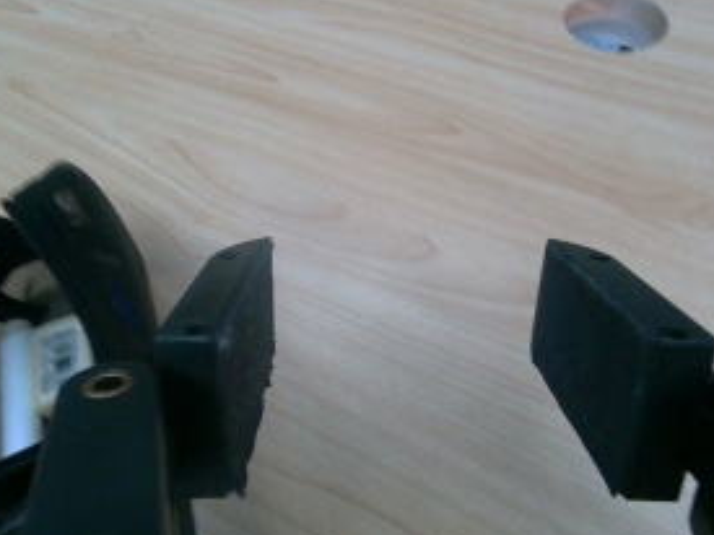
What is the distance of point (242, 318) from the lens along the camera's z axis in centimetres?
8.6

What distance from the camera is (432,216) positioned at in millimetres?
232

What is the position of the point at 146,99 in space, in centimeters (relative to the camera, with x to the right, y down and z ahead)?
(-10.9, -8.6, 28.8)

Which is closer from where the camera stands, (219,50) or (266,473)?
(266,473)

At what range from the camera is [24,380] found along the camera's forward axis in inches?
7.77

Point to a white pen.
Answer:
[22, 380]

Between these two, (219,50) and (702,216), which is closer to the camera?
(702,216)

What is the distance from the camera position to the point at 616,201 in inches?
8.97

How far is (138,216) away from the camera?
0.812 ft

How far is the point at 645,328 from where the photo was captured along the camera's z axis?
0.248 ft

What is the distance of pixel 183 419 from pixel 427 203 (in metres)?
0.175

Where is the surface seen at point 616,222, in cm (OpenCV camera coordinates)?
(10.2, -1.8, 22.2)

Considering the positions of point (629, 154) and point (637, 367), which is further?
point (629, 154)

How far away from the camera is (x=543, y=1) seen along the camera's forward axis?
29.9 cm

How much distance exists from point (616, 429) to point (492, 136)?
191 millimetres

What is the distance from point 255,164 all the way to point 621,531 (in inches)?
7.77

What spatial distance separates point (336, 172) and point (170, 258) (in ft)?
0.263

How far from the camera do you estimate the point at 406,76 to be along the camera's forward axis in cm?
27.8
